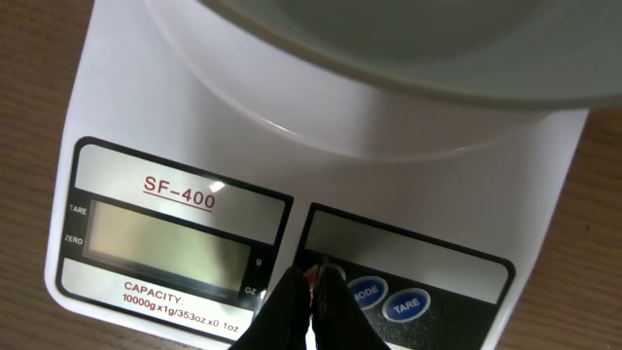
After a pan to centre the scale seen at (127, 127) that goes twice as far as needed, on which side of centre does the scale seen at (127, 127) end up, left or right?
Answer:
right
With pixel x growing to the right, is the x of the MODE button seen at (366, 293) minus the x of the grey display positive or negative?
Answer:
positive
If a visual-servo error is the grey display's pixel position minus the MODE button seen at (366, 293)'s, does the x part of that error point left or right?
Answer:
left
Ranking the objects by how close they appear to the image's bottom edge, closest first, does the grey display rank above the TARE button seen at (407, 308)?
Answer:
no
